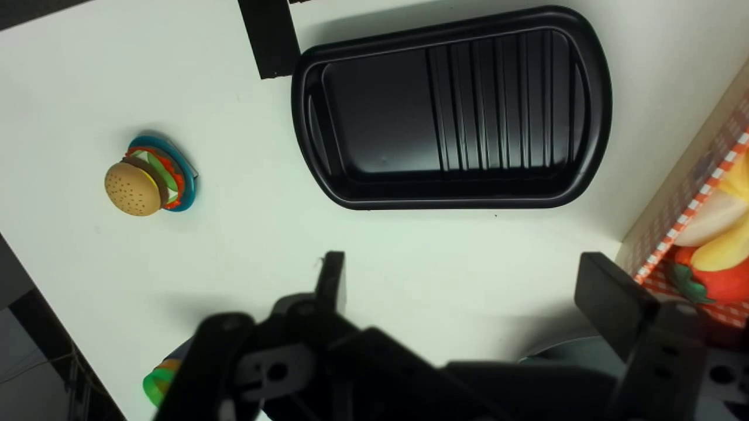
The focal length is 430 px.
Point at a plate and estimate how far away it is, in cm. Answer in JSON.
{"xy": [577, 353], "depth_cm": 43.3}
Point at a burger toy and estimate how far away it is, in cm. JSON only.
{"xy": [137, 186], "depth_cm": 47.5}
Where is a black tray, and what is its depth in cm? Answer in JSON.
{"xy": [380, 123], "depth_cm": 39.4}
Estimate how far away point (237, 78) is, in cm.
42.7
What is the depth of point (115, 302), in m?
0.714
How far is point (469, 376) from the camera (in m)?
0.092
